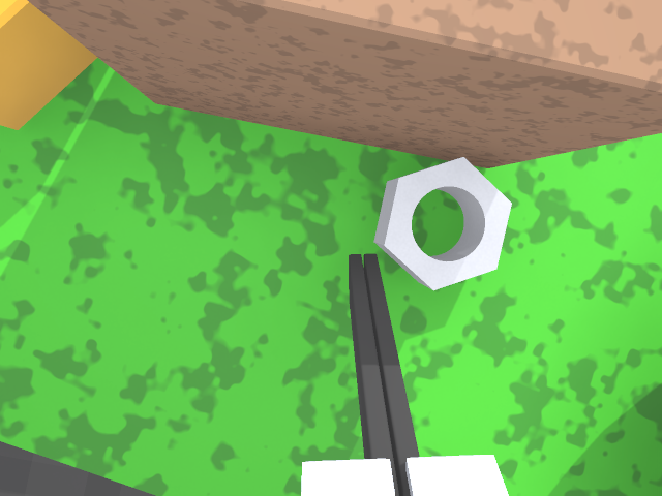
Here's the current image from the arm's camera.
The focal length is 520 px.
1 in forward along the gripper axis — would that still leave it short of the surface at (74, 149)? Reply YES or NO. NO
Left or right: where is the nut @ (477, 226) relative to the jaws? right
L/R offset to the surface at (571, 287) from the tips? right by 2.6 in
